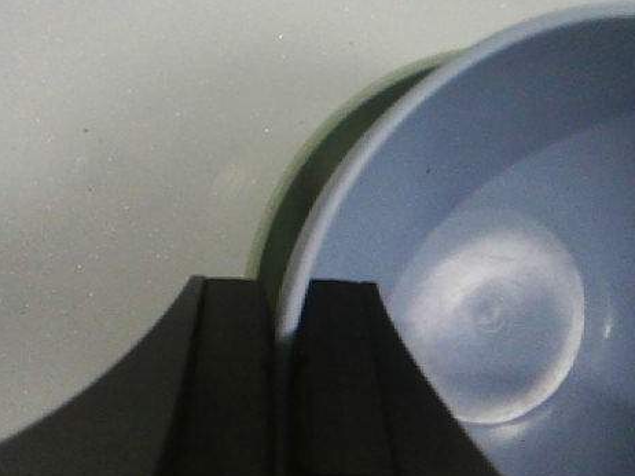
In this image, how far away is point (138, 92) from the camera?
0.201 metres

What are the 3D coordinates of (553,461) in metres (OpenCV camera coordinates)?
(0.057, 0.053, 0.173)

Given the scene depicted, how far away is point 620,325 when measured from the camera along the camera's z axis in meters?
0.176

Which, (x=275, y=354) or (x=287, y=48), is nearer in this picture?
(x=275, y=354)

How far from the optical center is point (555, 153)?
0.522 ft

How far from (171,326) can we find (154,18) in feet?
0.439

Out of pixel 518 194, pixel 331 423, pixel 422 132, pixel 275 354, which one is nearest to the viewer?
pixel 331 423

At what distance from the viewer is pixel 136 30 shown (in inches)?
7.85

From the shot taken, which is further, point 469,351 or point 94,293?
point 94,293

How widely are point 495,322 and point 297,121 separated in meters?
0.086

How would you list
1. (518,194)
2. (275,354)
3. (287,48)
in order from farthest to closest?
(287,48) → (518,194) → (275,354)

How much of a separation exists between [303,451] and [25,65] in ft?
0.526

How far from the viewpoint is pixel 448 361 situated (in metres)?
0.171

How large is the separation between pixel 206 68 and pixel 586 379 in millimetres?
137

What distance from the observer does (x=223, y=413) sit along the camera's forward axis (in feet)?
0.273

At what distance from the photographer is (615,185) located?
164 mm

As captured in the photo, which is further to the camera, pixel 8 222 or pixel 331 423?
pixel 8 222

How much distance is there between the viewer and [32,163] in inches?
7.70

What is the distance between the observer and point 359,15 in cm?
21.5

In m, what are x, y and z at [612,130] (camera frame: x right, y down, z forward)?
(0.067, -0.025, 0.156)

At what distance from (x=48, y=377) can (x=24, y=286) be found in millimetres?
28

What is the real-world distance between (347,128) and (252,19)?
0.047 meters

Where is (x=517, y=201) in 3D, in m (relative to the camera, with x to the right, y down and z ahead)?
(0.048, -0.009, 0.166)
